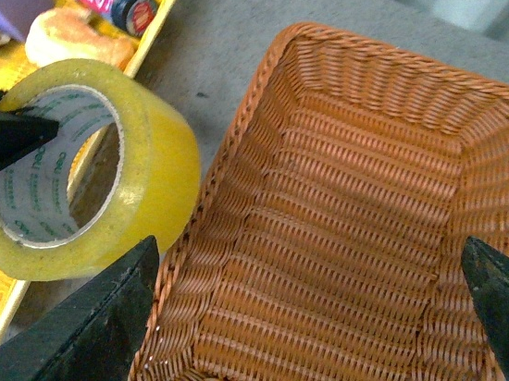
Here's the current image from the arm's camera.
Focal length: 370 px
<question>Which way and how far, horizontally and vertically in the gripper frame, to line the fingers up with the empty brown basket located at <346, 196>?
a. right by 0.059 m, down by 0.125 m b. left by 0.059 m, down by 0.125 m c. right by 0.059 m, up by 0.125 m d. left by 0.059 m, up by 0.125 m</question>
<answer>a</answer>
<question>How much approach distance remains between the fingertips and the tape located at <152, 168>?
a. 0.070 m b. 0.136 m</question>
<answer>a</answer>
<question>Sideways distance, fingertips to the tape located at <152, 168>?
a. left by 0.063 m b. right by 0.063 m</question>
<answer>a</answer>
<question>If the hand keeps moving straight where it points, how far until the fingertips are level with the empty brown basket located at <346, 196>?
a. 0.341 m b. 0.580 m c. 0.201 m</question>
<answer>c</answer>
